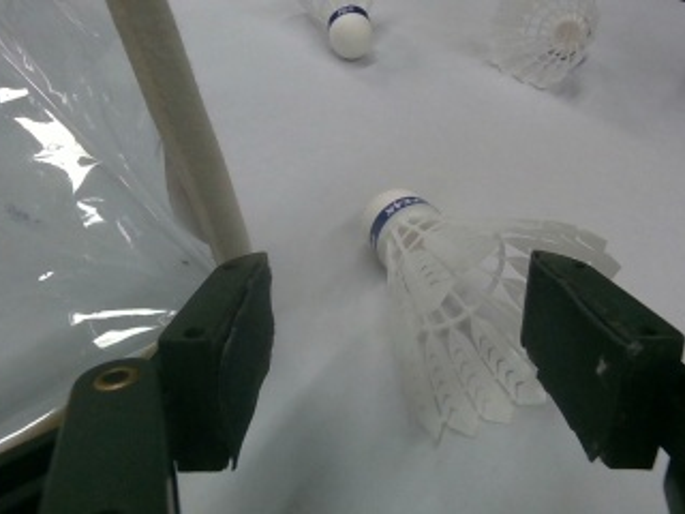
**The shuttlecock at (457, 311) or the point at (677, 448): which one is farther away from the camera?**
shuttlecock at (457, 311)

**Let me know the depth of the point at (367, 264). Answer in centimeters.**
17.2

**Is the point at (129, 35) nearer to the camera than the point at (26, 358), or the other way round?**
point at (129, 35)

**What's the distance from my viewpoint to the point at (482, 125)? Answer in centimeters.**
24.8

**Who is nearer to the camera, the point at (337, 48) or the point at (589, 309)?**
point at (589, 309)

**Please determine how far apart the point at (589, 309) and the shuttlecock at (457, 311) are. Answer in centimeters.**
8.5

